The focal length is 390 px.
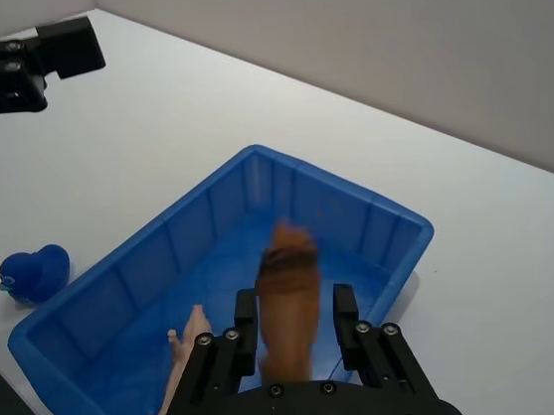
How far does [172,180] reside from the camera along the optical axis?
448 millimetres

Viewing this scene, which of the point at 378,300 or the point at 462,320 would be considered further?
the point at 462,320

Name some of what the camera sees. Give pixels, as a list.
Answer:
- brown doll (285, 261)

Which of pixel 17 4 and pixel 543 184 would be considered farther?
pixel 17 4

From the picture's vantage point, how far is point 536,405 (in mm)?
275

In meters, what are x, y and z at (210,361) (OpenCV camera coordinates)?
(-0.023, 0.054, 0.138)

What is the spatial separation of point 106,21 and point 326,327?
72.1 centimetres

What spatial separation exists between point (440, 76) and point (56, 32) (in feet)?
1.461

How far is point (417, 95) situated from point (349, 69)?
10.2cm

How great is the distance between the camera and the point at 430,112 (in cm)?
51.0

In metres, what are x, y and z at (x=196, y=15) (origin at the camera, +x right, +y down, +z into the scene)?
(-0.137, -0.327, 0.659)

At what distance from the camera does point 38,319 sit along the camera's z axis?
0.243 meters

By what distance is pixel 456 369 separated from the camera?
293 millimetres

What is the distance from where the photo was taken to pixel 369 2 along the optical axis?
18.68 inches

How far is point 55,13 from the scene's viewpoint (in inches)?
29.29

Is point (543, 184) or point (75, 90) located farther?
point (75, 90)

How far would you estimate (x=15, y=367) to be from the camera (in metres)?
0.297

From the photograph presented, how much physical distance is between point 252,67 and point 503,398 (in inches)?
21.42
